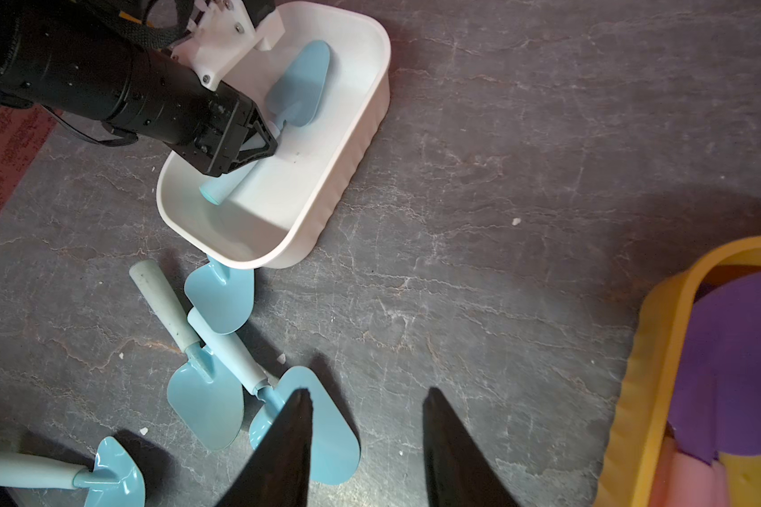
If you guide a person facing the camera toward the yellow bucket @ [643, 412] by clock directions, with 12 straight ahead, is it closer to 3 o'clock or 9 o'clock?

9 o'clock

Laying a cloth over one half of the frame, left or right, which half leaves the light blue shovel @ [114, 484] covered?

Left

